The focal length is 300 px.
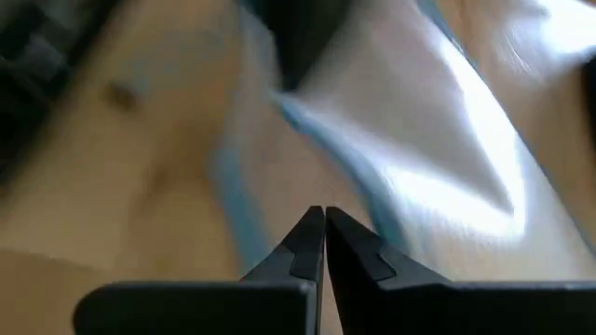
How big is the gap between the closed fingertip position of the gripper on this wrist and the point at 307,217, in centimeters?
1.8

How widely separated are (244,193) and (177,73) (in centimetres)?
8.5

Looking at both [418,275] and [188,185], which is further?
[188,185]

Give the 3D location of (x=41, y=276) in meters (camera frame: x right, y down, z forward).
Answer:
(-0.109, 0.046, 0.127)

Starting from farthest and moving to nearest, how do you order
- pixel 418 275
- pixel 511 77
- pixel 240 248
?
pixel 511 77, pixel 240 248, pixel 418 275

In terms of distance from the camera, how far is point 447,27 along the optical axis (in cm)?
27.9

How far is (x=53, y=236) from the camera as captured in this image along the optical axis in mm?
134

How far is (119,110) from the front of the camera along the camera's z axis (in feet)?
0.537

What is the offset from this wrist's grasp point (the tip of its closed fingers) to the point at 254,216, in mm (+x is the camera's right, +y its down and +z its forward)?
(-33, 7, 54)

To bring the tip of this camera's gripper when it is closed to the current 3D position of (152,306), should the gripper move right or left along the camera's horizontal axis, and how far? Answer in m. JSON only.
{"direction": "left", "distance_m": 0.027}

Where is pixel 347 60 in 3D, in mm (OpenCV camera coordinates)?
(38, -81, 227)

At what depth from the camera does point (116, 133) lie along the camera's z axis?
0.159 meters

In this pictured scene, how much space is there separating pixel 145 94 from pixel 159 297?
16.5 cm

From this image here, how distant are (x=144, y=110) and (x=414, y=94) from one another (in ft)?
0.619

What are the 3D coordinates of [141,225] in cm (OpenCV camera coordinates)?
(-7.6, 2.7, 14.6)

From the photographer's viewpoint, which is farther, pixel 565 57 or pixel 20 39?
pixel 565 57

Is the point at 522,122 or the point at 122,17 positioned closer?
the point at 122,17

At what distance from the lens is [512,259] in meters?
0.193

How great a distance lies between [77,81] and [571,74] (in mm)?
430

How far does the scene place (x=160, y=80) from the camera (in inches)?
6.98

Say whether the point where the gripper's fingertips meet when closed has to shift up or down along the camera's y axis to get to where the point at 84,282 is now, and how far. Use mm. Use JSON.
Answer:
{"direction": "down", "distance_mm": 31}

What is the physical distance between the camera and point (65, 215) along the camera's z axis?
13.8 cm

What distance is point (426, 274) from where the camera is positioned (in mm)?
60

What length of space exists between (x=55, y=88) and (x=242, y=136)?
0.100 m

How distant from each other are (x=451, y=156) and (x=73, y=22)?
257 millimetres

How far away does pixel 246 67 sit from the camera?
19.8cm

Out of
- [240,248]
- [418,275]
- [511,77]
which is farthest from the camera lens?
[511,77]
